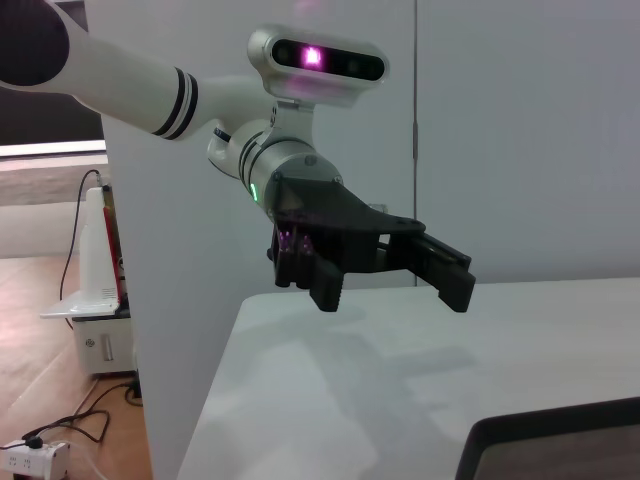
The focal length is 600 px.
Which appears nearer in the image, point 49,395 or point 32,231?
point 49,395

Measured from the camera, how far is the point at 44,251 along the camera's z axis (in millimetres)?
3770

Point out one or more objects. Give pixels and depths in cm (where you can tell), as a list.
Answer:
- white box [101,345]: 228.3 cm
- case [560,429]

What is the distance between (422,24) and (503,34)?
0.093 meters

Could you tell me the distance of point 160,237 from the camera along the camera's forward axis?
0.756m

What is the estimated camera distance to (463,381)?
507 mm

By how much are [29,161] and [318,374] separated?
535.7cm

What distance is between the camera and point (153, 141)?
722 millimetres

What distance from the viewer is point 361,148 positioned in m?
0.722

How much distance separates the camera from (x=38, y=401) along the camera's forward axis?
2105 millimetres

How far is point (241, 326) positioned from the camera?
63.5 cm

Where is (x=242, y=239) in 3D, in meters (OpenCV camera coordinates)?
(-0.105, -0.003, 0.756)

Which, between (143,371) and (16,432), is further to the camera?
(16,432)

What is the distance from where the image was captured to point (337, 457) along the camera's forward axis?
405 mm

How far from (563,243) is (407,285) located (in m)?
0.200

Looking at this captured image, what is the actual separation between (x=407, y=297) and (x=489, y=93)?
10.05 inches

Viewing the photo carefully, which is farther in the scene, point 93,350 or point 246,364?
point 93,350

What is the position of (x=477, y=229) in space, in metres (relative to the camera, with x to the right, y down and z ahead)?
(0.187, -0.015, 0.754)
